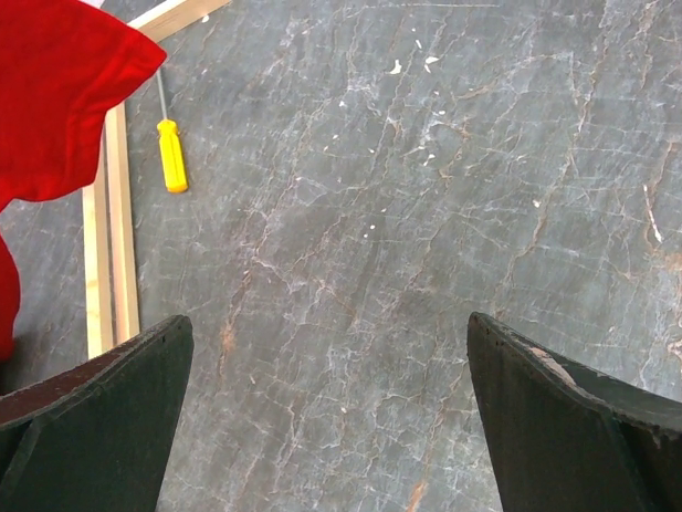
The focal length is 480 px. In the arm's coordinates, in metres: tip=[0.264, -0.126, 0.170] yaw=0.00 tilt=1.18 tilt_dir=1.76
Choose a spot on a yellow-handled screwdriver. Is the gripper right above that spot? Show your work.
Yellow-handled screwdriver: pixel (171, 152)
Going straight down, the gripper lands at: (442, 357)
Gap right in the image ≈ -0.207 m
Gap up in the image ≈ 0.174 m
Image right, in the arm's axes = (cos(yaw), sin(yaw)) = (cos(0.00), sin(0.00)) = (1.000, 0.000)
Image up, in the arm's axes = (-sin(yaw), cos(yaw)) = (0.000, 1.000)
Move = gap right · image right + gap up · image up = -0.207 · (1.000, 0.000) + 0.174 · (0.000, 1.000) = (-0.207, 0.174) m
Goal = tip + move = (0.264, -0.126) + (-0.207, 0.174) = (0.057, 0.048) m
Length of the move = √((-0.207)² + 0.174²) = 0.270 m
Lined up (within 0.02 m)? 0.270 ≥ 0.02, so no
